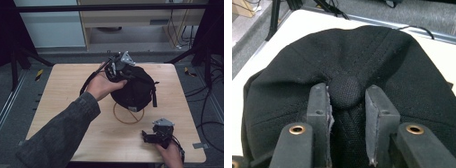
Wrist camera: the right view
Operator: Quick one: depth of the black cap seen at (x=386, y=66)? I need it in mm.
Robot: 116
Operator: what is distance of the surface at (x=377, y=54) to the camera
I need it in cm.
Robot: 11.8
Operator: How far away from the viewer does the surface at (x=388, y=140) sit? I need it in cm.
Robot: 8.0
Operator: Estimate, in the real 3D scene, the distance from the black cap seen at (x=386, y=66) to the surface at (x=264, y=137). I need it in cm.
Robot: 7.9
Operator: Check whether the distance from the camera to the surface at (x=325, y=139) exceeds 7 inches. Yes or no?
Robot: no
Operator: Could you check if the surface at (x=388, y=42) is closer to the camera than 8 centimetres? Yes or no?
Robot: no
